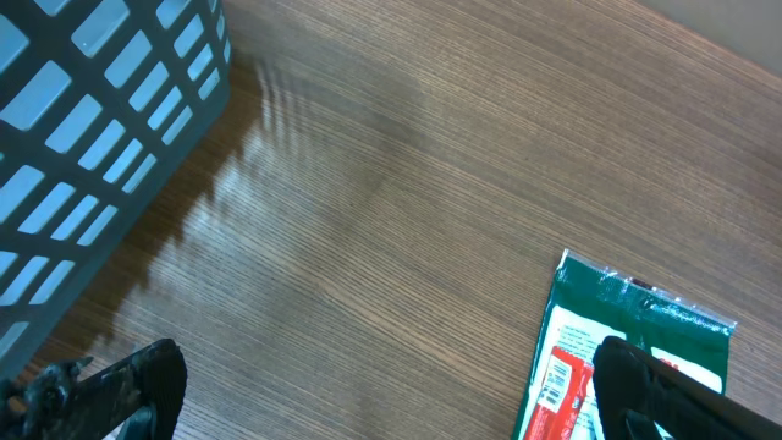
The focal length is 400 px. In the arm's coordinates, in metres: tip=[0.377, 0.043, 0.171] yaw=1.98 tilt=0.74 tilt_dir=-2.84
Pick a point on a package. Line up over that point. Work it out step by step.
Package: at (604, 304)
Where the gripper would land: (361, 344)
Offset right in the picture ≈ 0.178 m
Offset up in the picture ≈ 0.029 m
Picture right, in the arm's axes = (cos(yaw), sin(yaw)) = (cos(1.98), sin(1.98)) = (-0.398, 0.917)
Picture up, in the arm's axes = (-sin(yaw), cos(yaw)) = (-0.917, -0.398)
Move = offset right · picture right + offset up · picture up = 0.178 · (-0.398, 0.917) + 0.029 · (-0.917, -0.398) = (-0.097, 0.152) m
Target = tip + move = (0.377, 0.043) + (-0.097, 0.152) = (0.280, 0.195) m
Length of the move = √((-0.097)² + 0.152²) = 0.180 m
Lined up before moving (within 0.02 m)? 0.180 ≥ 0.02, so no
